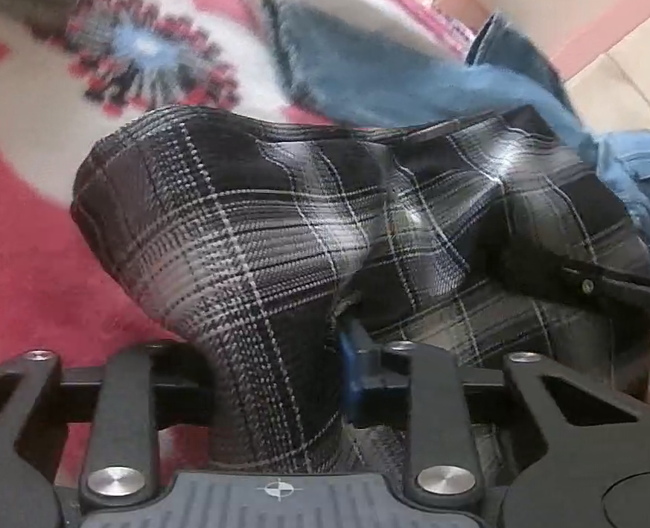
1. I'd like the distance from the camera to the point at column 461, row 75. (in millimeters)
484 millimeters
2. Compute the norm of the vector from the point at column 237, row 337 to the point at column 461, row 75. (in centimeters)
44.1 centimeters
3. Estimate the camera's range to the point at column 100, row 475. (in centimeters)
6.4 centimeters
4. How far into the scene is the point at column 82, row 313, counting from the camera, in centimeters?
16.2 centimeters
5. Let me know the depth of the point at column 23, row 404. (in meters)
0.073 meters
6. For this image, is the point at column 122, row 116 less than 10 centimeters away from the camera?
nope
